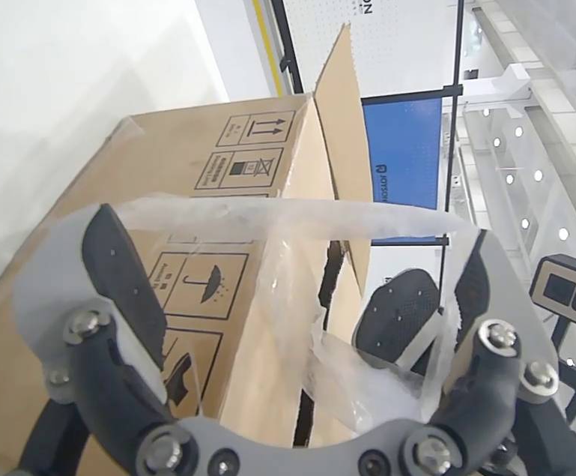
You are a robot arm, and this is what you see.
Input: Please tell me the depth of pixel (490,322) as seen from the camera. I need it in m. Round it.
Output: 0.08 meters
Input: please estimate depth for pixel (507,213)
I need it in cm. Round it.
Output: 681 centimeters
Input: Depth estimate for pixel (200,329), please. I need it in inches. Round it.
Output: 6 inches
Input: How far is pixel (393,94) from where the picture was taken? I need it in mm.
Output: 2335 millimeters
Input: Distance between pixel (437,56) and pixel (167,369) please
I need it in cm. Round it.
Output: 248 centimeters
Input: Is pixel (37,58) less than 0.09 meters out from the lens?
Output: Nope
